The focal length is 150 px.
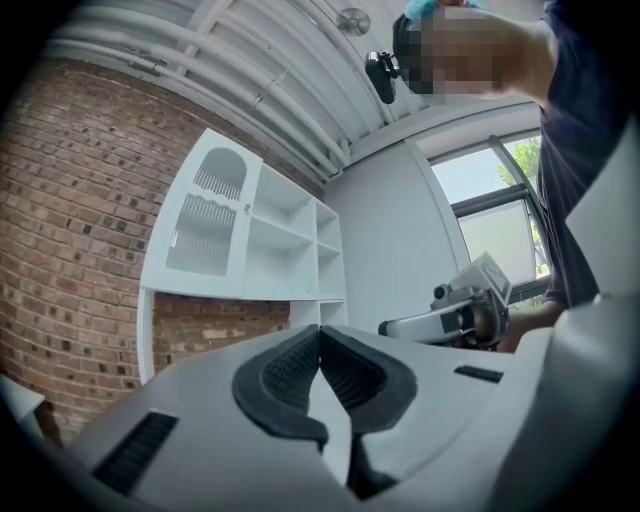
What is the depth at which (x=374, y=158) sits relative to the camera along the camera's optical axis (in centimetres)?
144.2

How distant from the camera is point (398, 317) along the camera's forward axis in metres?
1.003

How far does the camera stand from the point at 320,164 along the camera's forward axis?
1.425 meters

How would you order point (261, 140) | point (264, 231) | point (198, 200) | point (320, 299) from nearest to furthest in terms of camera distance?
point (198, 200)
point (264, 231)
point (320, 299)
point (261, 140)

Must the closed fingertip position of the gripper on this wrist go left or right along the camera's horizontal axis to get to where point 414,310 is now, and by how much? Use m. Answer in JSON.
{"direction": "right", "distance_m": 0.674}

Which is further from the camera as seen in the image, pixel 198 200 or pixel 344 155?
pixel 344 155

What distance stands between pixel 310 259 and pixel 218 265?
487 millimetres

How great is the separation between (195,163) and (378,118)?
1746mm

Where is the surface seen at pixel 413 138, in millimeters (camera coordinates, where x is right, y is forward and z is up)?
(956, 1167, 1183)

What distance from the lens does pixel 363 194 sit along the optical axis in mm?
1441

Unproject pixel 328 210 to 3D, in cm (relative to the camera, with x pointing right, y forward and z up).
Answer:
(6.6, 109.3, 32.6)

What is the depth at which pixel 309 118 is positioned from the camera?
92.3 cm

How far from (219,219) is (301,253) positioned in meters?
0.504

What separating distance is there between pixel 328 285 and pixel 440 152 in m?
1.854

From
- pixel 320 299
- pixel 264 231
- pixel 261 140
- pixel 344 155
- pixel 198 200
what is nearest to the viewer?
pixel 198 200

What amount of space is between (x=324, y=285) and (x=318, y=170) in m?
1.161

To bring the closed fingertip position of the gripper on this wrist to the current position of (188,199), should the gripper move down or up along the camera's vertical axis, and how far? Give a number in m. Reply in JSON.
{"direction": "up", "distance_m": 0.231}

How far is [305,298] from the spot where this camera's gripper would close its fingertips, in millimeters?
626

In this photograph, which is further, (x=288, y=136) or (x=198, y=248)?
(x=288, y=136)

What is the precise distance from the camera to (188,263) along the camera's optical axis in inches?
15.70

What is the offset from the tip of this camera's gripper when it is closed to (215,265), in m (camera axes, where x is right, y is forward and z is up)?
(-0.349, 0.329, 0.017)

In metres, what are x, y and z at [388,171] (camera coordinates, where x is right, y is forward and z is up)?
(0.682, 1.311, 0.822)

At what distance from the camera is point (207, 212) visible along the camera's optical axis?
43.5cm

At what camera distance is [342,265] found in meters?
1.057

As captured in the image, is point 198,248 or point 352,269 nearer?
point 198,248

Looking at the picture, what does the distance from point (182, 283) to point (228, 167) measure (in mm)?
475

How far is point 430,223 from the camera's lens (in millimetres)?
1003
